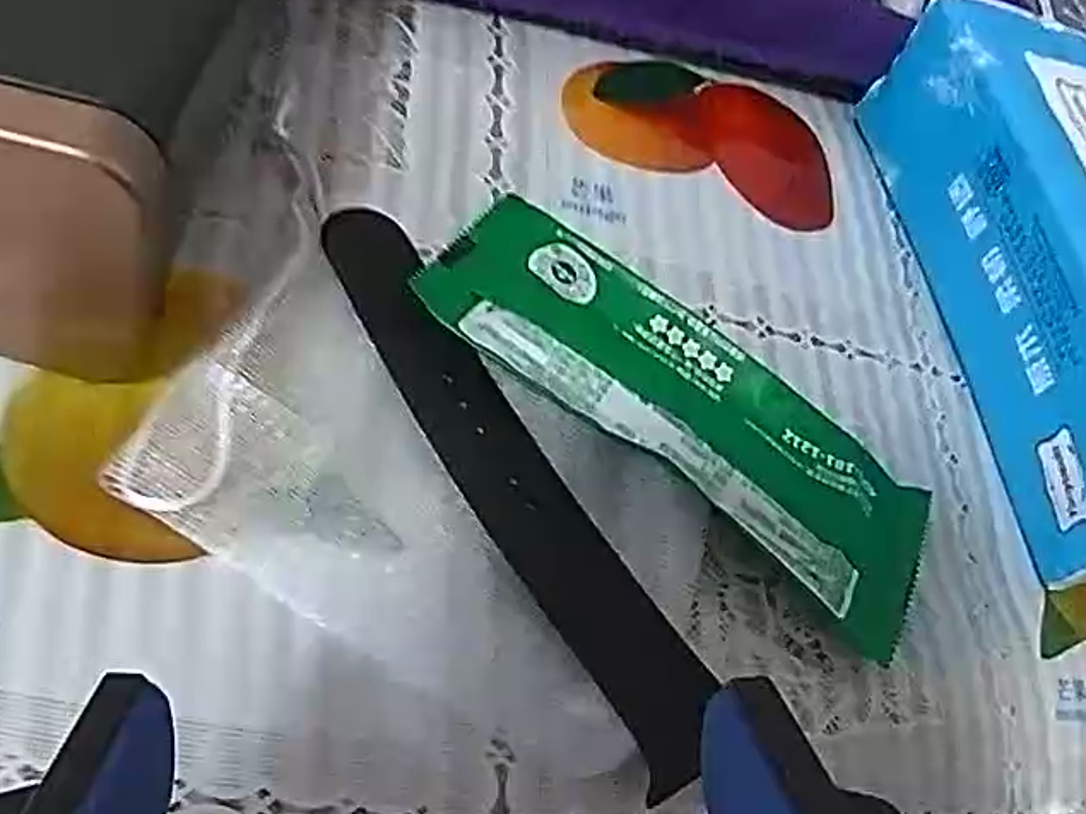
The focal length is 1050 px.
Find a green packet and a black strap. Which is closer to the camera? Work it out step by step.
Green packet: at (517, 284), depth ≈ 22.3 cm
Black strap: at (649, 678), depth ≈ 18.5 cm
Compare the depths: 18.5 < 22.3
Answer: black strap
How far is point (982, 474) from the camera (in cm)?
24.8
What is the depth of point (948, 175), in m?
0.26
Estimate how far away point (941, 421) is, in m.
0.25
